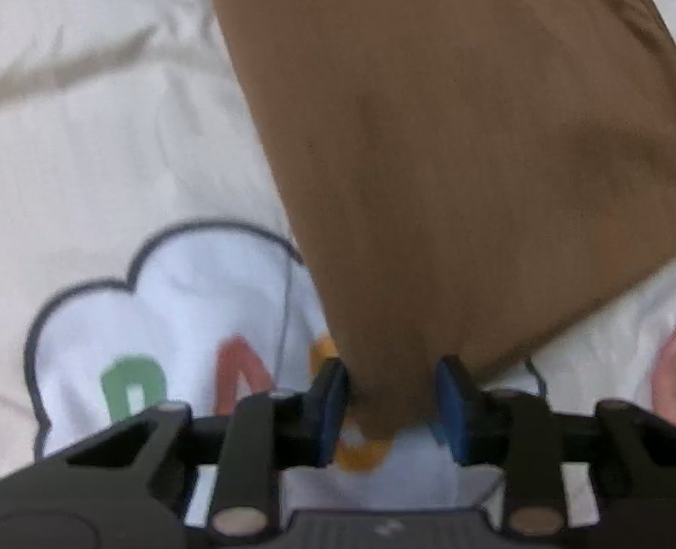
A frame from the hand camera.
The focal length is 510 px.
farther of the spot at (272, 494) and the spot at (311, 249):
the spot at (311, 249)
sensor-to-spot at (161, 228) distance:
0.168m
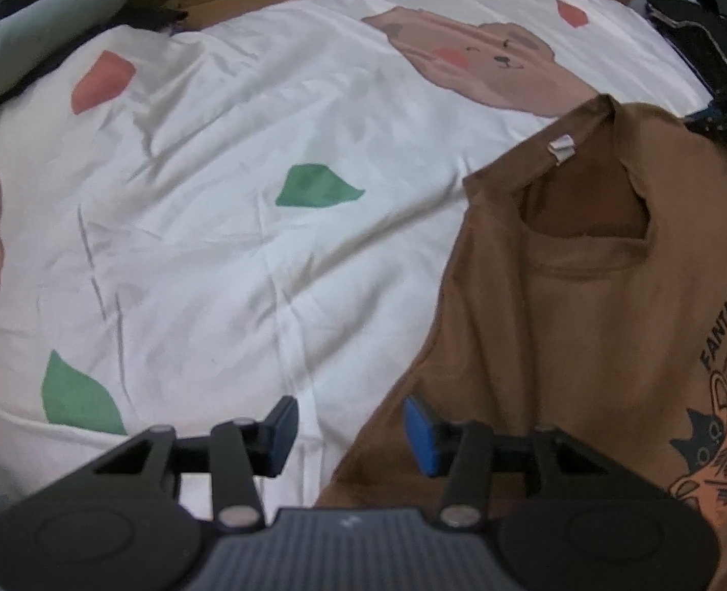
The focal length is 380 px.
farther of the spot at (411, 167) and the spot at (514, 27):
the spot at (514, 27)
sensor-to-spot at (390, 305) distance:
0.234m
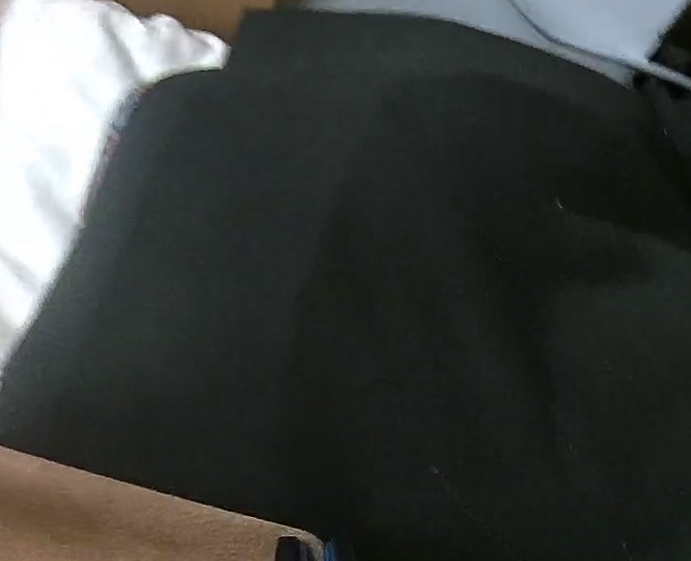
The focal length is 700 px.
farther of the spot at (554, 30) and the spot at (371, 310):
the spot at (554, 30)
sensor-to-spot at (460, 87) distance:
0.283m
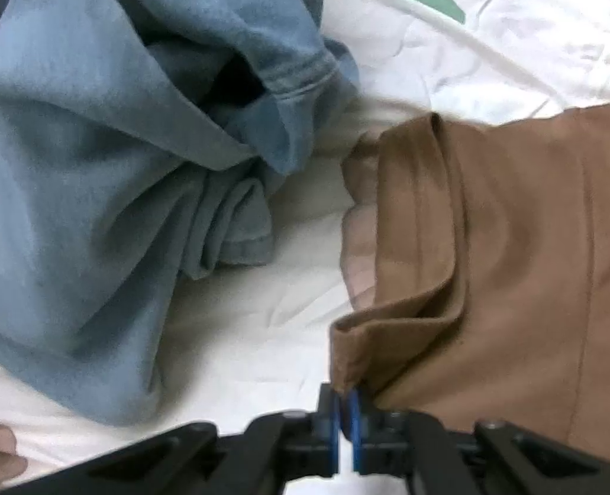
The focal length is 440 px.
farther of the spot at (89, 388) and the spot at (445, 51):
the spot at (445, 51)
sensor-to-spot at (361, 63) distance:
0.305m
